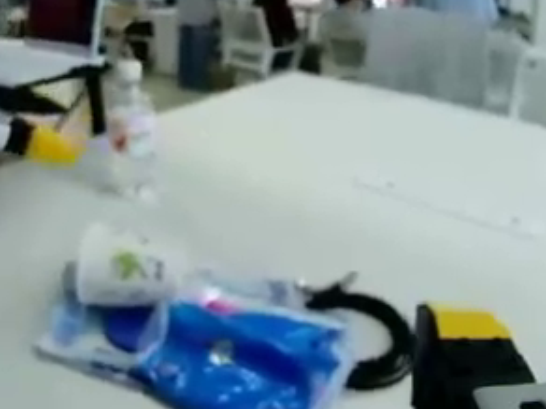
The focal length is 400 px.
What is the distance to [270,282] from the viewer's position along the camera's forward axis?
1.213ft

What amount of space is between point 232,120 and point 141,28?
4.10 meters

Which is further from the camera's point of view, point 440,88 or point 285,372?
point 440,88

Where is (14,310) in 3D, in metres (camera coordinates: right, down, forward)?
(-0.229, 0.111, 0.302)

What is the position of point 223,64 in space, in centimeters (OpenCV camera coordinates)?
(-39.2, -116.1, 313.1)

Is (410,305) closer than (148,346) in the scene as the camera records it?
No

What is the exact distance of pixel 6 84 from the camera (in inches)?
12.09

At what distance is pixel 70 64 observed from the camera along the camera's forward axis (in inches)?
23.05

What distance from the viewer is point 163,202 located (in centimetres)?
50.2

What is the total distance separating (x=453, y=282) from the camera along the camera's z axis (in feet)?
1.29

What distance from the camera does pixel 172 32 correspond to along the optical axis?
3893mm

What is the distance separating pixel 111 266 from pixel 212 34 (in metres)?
3.47

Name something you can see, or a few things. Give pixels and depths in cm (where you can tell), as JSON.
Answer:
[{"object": "small white cup", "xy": [120, 264], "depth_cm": 29.2}, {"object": "desk", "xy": [539, 275]}, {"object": "blue packet", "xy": [225, 359], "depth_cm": 27.0}]

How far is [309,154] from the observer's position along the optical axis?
667 millimetres

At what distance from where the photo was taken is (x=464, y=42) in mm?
1126

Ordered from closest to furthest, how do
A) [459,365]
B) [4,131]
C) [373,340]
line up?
1. [459,365]
2. [4,131]
3. [373,340]

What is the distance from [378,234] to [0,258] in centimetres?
43.4

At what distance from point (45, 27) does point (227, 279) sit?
0.69 meters
